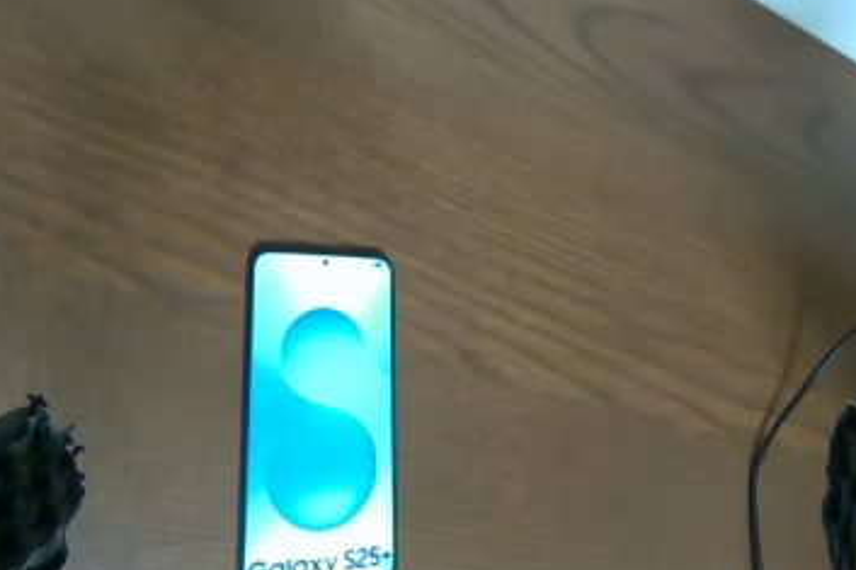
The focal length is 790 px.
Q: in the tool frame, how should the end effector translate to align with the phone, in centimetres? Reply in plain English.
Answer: The planar move that aligns the end effector with the phone is 6.6 cm to the left and 21.1 cm down.
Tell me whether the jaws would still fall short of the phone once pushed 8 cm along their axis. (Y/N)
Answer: Y
